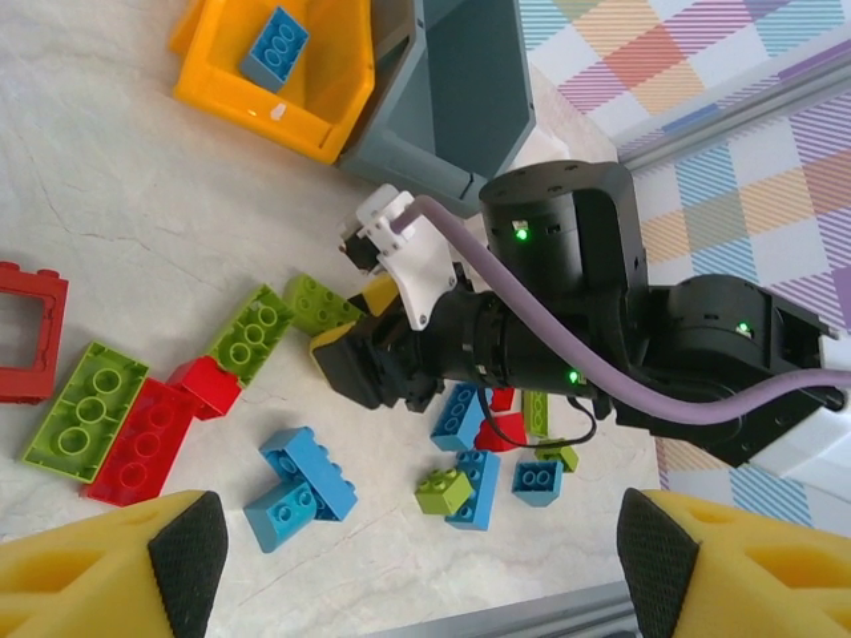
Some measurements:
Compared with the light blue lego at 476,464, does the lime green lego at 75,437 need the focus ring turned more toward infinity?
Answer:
No.
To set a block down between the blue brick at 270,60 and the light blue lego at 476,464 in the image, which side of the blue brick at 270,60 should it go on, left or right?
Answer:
Right.
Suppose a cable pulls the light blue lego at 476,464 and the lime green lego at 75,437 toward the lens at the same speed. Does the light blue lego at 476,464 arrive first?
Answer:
No.
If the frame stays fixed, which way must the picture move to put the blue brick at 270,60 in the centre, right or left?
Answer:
Right.
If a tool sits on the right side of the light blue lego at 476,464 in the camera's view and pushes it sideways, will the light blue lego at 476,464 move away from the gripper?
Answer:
No.
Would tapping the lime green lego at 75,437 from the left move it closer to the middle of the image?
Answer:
Yes.
